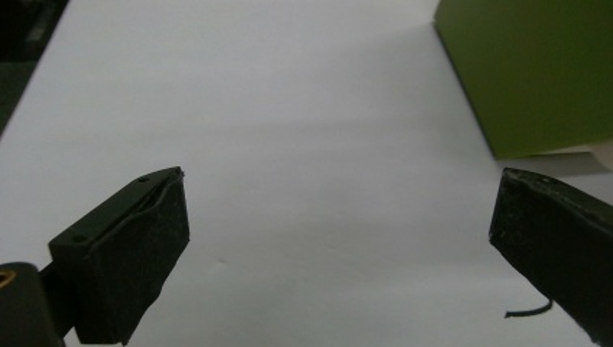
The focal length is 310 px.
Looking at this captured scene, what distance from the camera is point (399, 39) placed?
214 mm

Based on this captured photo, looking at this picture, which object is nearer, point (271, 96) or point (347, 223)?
point (347, 223)

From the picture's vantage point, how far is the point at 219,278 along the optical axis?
5.30 inches

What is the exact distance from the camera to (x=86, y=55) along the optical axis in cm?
20.2

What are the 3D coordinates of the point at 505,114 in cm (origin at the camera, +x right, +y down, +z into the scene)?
(10.2, -3.0, 16.0)

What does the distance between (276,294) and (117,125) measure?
12.9cm

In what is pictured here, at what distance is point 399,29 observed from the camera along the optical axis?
0.720 feet

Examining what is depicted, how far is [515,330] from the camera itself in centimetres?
12.6

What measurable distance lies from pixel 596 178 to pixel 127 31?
0.296 metres

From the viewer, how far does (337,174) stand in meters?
0.161

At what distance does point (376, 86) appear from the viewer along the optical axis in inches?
7.56

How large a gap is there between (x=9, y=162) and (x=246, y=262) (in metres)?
0.137

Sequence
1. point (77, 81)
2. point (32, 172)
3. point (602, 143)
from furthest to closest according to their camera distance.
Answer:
point (77, 81) > point (32, 172) > point (602, 143)

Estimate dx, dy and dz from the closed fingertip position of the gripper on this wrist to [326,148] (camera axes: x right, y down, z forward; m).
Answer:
(0.000, -0.016, 0.057)

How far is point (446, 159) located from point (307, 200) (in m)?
0.077

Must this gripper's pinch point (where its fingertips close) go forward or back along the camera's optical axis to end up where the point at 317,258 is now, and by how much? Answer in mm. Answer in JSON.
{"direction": "forward", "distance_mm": 28}

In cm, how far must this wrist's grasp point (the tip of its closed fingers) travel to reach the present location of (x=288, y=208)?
4.6

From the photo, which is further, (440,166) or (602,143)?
(440,166)

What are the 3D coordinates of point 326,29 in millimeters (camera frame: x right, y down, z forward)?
(13, -101, 218)

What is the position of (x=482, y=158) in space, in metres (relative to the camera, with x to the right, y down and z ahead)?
(0.094, -0.008, 0.167)

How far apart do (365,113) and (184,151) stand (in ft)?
0.335

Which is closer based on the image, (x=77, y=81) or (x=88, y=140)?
(x=88, y=140)

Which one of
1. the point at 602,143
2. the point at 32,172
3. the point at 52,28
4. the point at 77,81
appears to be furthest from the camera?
the point at 52,28

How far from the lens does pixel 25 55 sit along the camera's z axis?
0.201 m

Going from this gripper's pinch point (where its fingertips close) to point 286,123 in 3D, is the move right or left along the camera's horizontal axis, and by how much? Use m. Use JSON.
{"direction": "left", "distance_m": 0.021}

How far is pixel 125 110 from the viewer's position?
180 millimetres

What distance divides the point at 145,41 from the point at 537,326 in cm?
26.6
